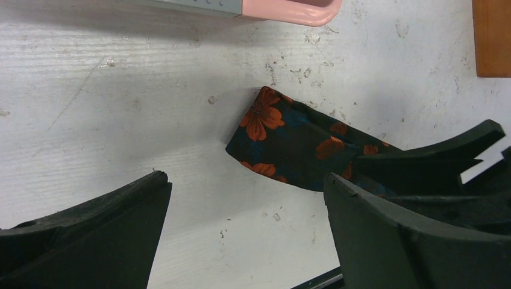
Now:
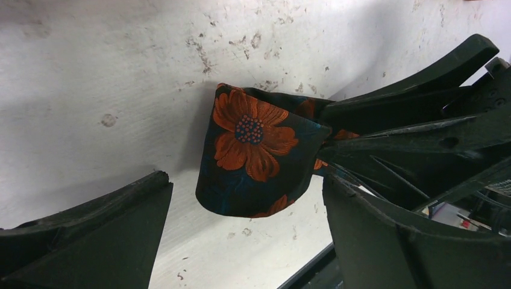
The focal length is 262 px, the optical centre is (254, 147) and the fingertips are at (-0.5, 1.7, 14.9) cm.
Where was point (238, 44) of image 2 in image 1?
[295, 73]
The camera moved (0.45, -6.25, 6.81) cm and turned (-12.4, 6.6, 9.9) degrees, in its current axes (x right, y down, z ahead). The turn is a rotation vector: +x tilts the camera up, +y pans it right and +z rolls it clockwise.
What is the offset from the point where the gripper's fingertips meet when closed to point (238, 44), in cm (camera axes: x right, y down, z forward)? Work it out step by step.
In image 1: (295, 73)
Lens distortion: small
With the camera's turn undone = (295, 73) rotated by (12.4, -6.6, -9.9) degrees = (247, 4)
Parallax in y = 4 − 44 = -40 px
Pixels from centre = 4 − 147 = -143 px
Depth = (focal length × move down − pixels from centre × move ahead) / parallax = (262 × (-6.25) − (-143) × 6.81) / (-40) = (-1637.5 − (-973.83)) / (-40) = -663.67 / (-40) = 16.6 cm
Right of the camera = (x − centre x) × depth / focal length = (238 − 254) × 16.6 / 262 = -1.0 cm
Down from the camera = (y − centre y) × depth / focal length = (44 − 147) × 16.6 / 262 = -6.5 cm
From the fingertips = (right, down, depth) − fingertips = (-1.0, -6.5, 16.6) − (-0.5, 1.7, 14.9) = (-0.5, -8.2, 1.7) cm
Between the fingers? no
